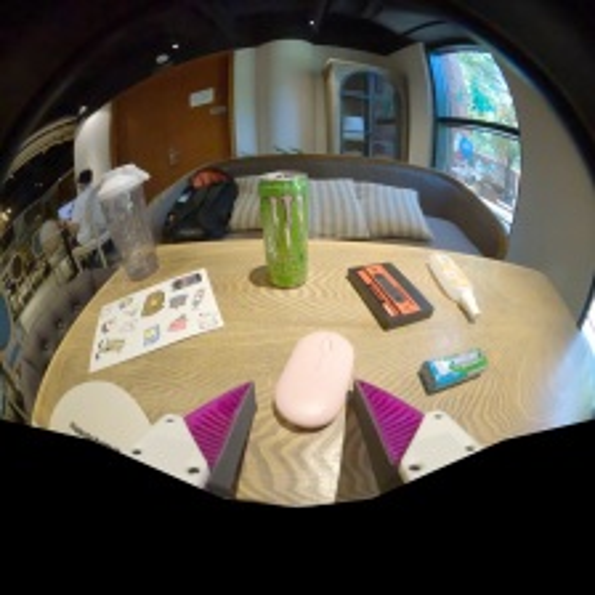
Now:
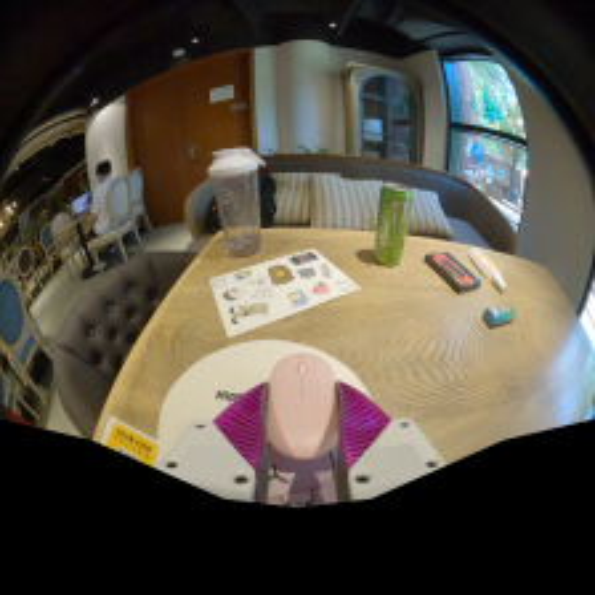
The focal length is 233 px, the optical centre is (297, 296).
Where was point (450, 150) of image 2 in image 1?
[436, 146]
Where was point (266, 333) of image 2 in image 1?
[112, 374]
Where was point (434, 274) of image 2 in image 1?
[356, 298]
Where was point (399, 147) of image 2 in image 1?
[386, 146]
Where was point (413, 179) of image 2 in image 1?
[388, 176]
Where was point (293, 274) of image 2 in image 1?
[164, 304]
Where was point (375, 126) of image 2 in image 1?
[356, 123]
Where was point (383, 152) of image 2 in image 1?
[365, 151]
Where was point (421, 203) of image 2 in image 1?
[394, 202]
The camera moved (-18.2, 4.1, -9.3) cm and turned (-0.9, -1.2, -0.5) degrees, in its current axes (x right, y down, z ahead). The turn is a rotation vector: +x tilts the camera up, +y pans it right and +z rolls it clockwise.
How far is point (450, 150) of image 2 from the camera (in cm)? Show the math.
In image 1: (436, 146)
Lens distortion: too large to triangulate
Estimated depth ≈ 158.0 cm
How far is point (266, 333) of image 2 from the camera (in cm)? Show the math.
In image 1: (112, 374)
Lens distortion: too large to triangulate
Estimated depth ≈ 29.9 cm
